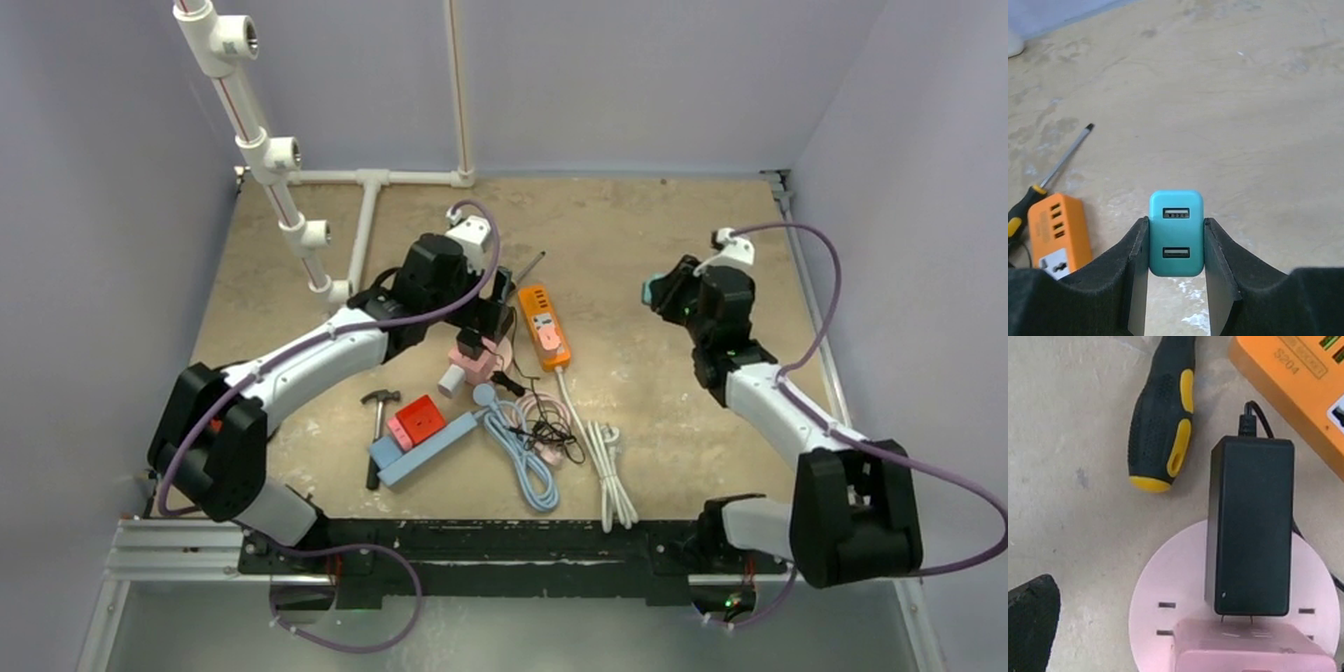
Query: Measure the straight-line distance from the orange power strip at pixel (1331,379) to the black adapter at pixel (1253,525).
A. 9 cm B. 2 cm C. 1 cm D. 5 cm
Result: A.
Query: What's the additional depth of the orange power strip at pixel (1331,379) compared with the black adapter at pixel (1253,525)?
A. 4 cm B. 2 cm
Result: A.
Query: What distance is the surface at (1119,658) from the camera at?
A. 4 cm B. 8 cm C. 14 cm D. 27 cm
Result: D.
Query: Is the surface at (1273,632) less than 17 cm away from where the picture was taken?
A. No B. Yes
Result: A.
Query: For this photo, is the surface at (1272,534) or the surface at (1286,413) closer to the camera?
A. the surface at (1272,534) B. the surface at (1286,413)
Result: A.
